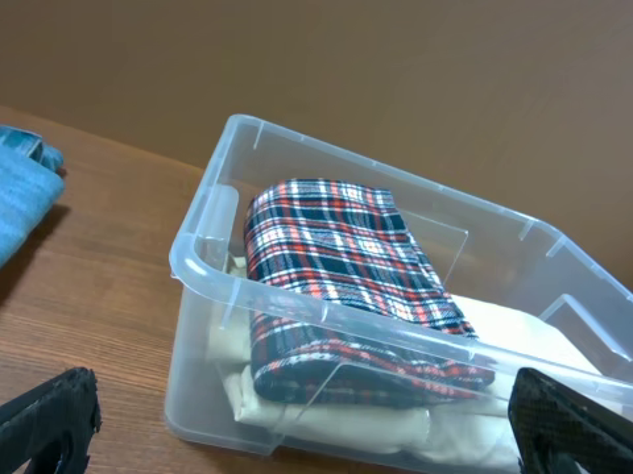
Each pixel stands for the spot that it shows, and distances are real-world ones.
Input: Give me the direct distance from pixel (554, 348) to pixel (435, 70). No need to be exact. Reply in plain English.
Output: Roughly 36 centimeters in a straight line.
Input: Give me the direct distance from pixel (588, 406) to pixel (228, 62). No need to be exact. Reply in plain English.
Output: Roughly 54 centimeters in a straight line.
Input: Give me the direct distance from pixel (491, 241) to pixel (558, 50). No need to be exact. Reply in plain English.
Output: Roughly 27 centimeters in a straight line.
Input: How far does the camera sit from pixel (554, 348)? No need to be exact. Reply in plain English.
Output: About 42 centimeters.
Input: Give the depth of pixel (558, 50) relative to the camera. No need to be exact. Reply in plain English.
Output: Its depth is about 55 centimeters.
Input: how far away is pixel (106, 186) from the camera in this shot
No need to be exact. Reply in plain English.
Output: Maybe 46 centimeters.
